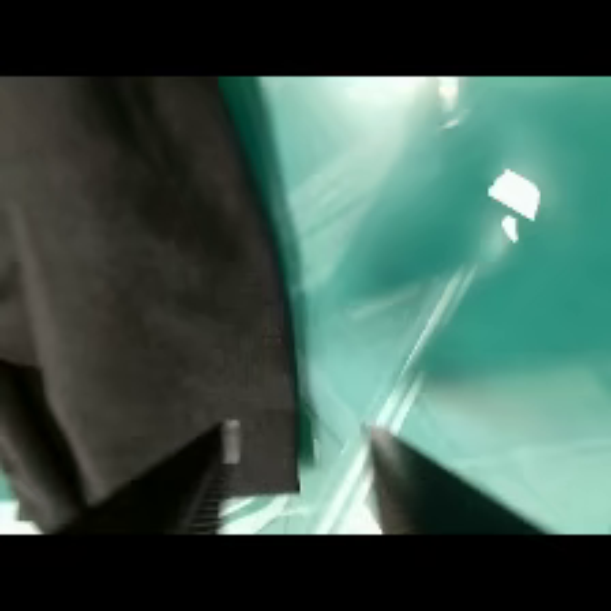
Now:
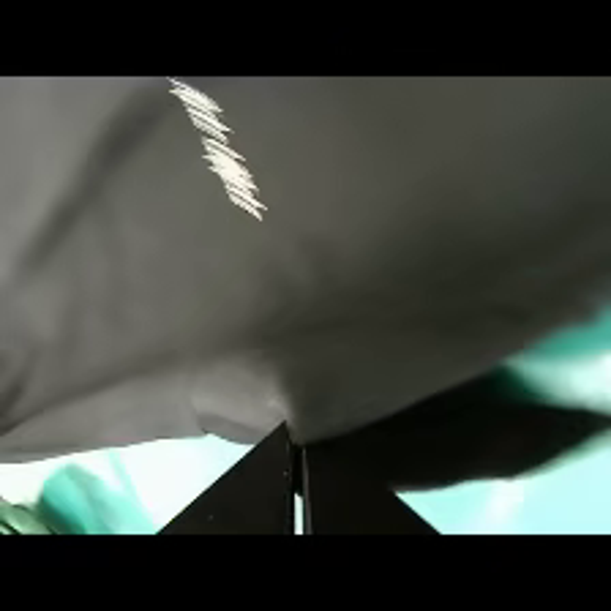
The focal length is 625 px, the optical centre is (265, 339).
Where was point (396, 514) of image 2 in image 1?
on the gripper
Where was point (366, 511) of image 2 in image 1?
on the gripper
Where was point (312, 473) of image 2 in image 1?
on the gripper
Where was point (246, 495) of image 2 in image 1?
on the gripper
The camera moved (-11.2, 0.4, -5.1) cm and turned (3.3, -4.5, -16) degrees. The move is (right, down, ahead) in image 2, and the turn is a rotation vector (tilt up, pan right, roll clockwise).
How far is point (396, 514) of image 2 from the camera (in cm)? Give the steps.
In image 1: it moves with the camera, so can't triangulate
Depth: about 11.0 cm
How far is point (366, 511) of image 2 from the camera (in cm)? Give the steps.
In image 1: it moves with the camera, so can't triangulate
Depth: about 11.2 cm
